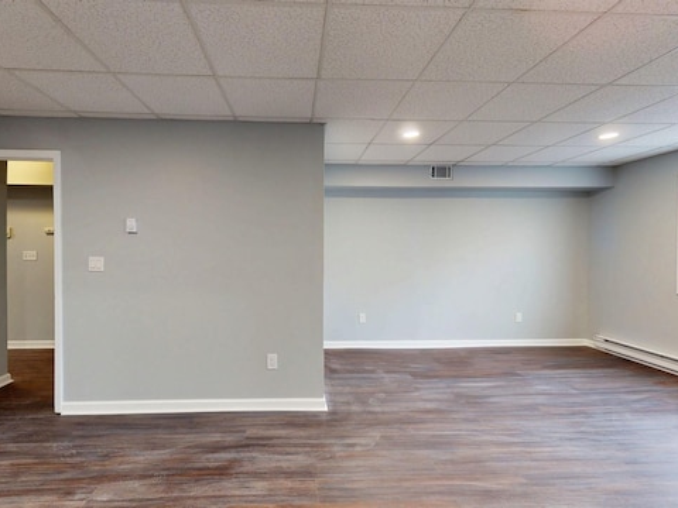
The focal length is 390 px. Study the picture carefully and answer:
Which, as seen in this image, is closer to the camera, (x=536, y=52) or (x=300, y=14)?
(x=300, y=14)

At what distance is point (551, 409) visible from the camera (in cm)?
348

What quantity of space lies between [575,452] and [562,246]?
3650 mm

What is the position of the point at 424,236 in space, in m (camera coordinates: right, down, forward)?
(1.18, -0.25, 5.53)

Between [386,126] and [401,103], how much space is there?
516 mm

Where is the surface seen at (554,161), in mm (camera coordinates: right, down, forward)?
(2607, -1129, 4951)

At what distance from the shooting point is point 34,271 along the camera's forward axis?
490 cm

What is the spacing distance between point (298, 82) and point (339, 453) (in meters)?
2.44

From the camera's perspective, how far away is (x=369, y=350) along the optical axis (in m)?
5.32

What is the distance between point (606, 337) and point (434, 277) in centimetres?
236

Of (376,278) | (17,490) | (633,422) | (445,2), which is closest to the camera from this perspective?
(445,2)

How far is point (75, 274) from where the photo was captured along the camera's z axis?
3.02m

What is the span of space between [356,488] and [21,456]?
218 cm

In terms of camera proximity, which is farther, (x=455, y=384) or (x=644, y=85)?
(x=455, y=384)

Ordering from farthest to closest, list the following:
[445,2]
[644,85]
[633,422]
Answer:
[633,422], [644,85], [445,2]

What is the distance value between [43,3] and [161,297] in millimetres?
2131

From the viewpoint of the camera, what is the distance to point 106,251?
3057 millimetres

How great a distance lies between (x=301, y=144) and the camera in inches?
127

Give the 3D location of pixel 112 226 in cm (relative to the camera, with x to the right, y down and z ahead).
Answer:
(-188, -23, 306)

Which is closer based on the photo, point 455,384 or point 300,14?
point 300,14

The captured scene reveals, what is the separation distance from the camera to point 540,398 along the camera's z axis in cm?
373

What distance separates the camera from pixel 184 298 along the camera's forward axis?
10.4ft

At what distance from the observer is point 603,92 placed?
2710 mm
